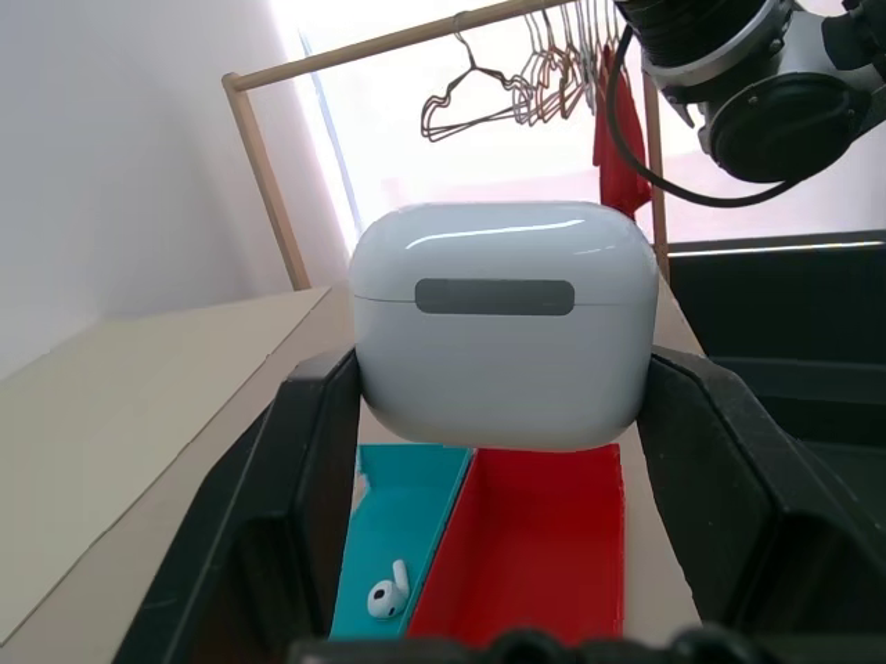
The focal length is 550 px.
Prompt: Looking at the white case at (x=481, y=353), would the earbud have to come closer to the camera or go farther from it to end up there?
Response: closer

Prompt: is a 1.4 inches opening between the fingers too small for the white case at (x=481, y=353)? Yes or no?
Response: yes

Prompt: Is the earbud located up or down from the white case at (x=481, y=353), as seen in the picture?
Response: down

